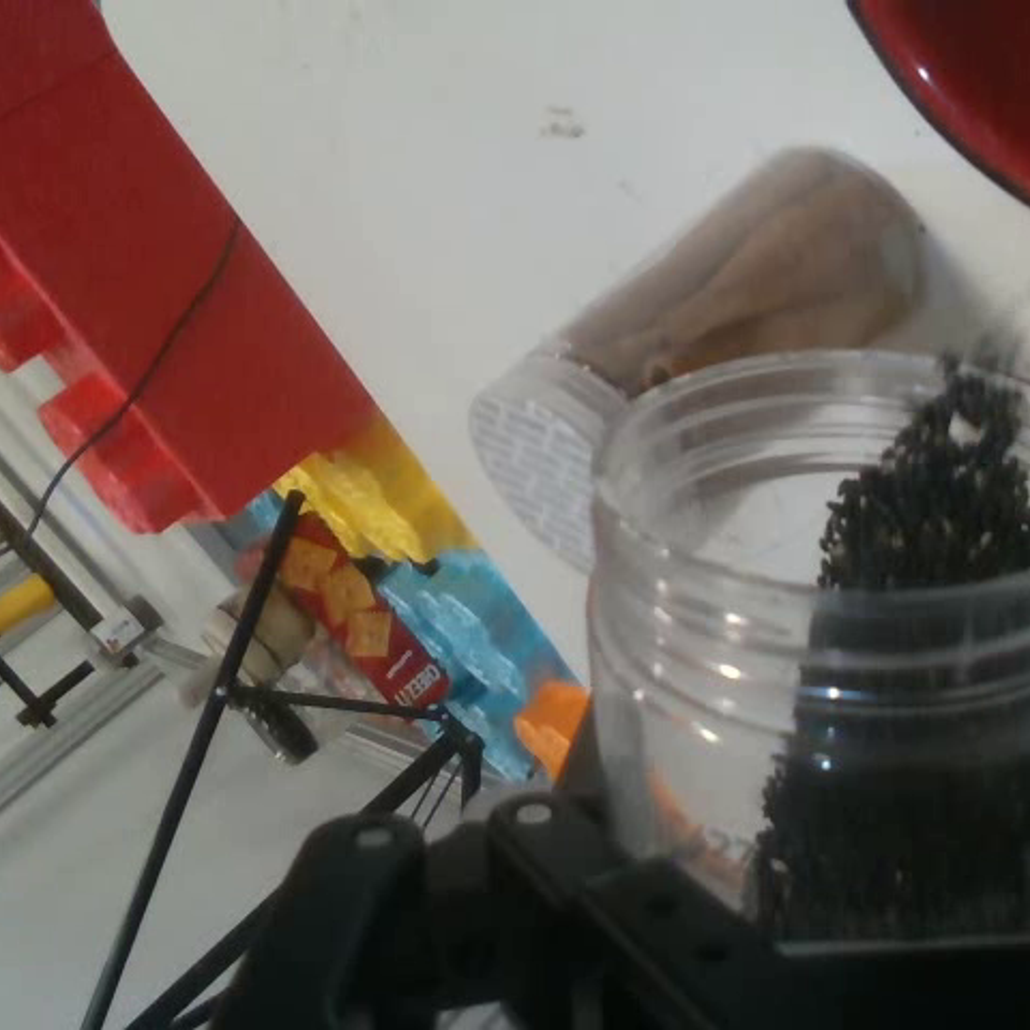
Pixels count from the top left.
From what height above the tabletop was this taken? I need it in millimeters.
246 millimetres

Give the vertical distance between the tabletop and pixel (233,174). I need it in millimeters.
0 millimetres

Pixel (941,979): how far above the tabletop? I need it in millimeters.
203 millimetres

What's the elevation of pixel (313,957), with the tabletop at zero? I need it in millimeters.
240 millimetres

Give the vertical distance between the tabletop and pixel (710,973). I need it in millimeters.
221 millimetres

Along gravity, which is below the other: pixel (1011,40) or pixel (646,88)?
pixel (646,88)

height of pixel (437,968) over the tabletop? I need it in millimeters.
231 millimetres

